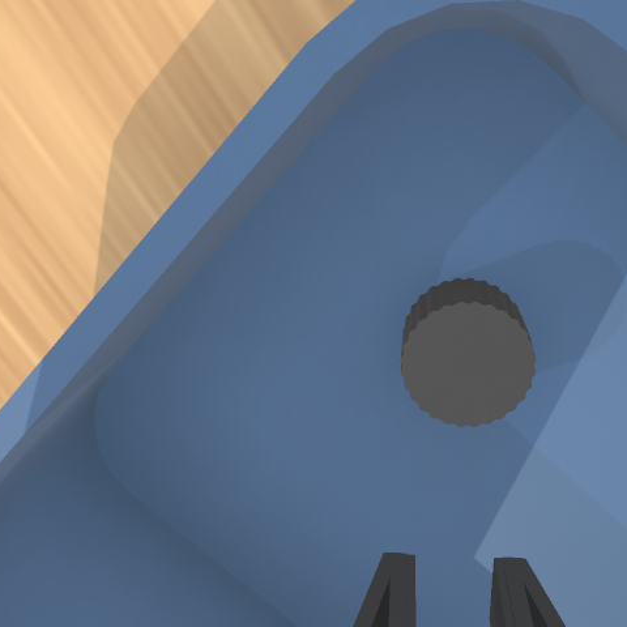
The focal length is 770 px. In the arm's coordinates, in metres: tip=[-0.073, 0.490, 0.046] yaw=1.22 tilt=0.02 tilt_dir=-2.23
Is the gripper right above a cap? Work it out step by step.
Cap: pixel (466, 353)
Going straight down, the gripper lands at: (442, 394)
Offset right in the picture ≈ 0.003 m
Offset up in the picture ≈ 0.017 m
Picture right, in the arm's axes = (cos(yaw), sin(yaw)) = (cos(1.22), sin(1.22)) = (0.344, 0.939)
Picture up, in the arm's axes = (-sin(yaw), cos(yaw)) = (-0.939, 0.344)
Move = offset right · picture right + offset up · picture up = 0.003 · (0.344, 0.939) + 0.017 · (-0.939, 0.344) = (-0.015, 0.009) m
Goal = tip + move = (-0.073, 0.490) + (-0.015, 0.009) = (-0.088, 0.499) m
Length of the move = √((-0.015)² + 0.009²) = 0.017 m
Lined up (within 0.02 m)? 0.017 < 0.02, so yes
